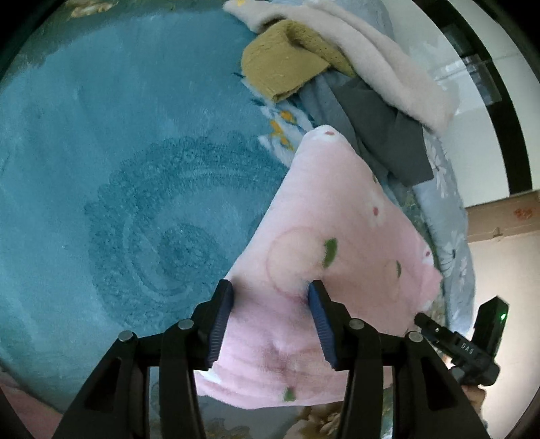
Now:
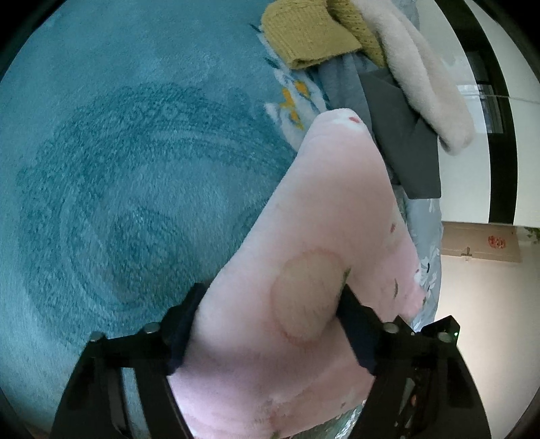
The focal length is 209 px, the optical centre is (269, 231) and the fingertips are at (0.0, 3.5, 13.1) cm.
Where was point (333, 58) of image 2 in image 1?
[306, 83]
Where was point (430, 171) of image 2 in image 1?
[420, 157]
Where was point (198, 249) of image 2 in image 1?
[224, 248]
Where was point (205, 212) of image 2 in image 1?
[226, 222]
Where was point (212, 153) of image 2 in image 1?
[224, 181]
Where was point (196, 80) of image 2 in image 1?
[202, 131]
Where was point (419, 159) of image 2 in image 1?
[403, 149]
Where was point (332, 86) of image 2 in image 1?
[313, 107]
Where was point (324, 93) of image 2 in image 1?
[308, 114]
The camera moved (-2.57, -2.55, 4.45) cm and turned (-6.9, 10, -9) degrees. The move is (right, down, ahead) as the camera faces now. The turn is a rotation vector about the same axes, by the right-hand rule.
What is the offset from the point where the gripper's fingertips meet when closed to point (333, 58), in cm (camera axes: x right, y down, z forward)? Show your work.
Match in image 1: (306, 83)
Lens distortion: too large to triangulate
Estimated depth ≈ 16.3 cm
Right of the camera ≈ 7.2 cm
Down from the camera ≈ -19.2 cm
Offset = (right, down, depth) − fingertips = (7.2, -19.2, 16.3) − (0.0, 3.5, 13.1) = (7.2, -22.7, 3.2) cm
Is that point where the fingertips would close? no
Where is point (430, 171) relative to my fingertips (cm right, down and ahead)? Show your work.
Match in image 1: (420, 157)
Lens distortion: too large to triangulate
Estimated depth ≈ 18.7 cm
Right of the camera ≈ 19.5 cm
Down from the camera ≈ -7.3 cm
Offset = (right, down, depth) − fingertips = (19.5, -7.3, 18.7) − (0.0, 3.5, 13.1) = (19.5, -10.8, 5.6) cm
Is that point where the fingertips would close? no
